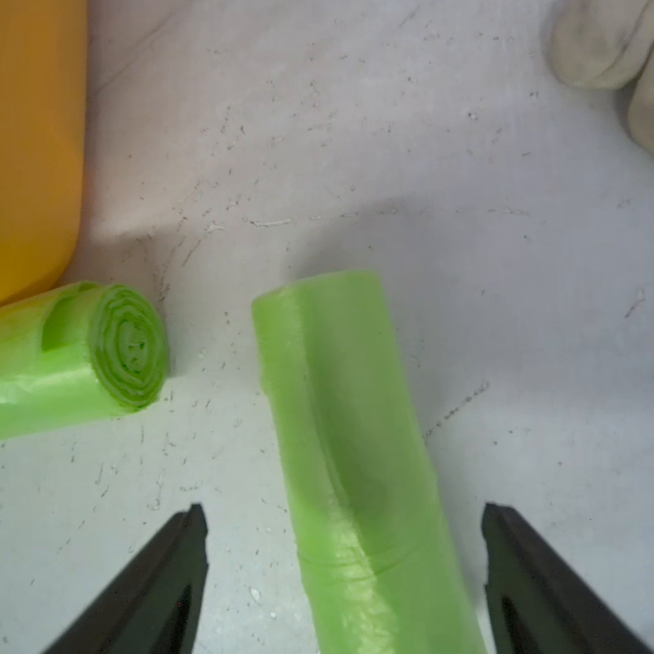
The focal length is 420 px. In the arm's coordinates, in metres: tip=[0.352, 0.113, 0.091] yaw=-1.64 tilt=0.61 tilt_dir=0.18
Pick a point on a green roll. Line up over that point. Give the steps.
Green roll: pixel (349, 421)
Spot straight below the gripper: (360, 486)
Gap right in the image ~ -0.004 m
Gap up in the image ~ 0.018 m
Image right, in the arm's axes = (cos(yaw), sin(yaw)) = (cos(-1.64), sin(-1.64)) = (-0.069, -0.998)
Image up, in the arm's axes = (-sin(yaw), cos(yaw)) = (0.998, -0.069)
Move = gap right * image right + gap up * image up = -0.004 * (-0.069, -0.998) + 0.018 * (0.998, -0.069) = (0.018, 0.003) m
Goal = tip + move = (0.352, 0.113) + (0.018, 0.003) = (0.370, 0.116) m
Length of the move = sqrt(0.018**2 + 0.003**2) = 0.018 m
Lined up before the move (within 0.02 m)? 0.018 < 0.02, so yes
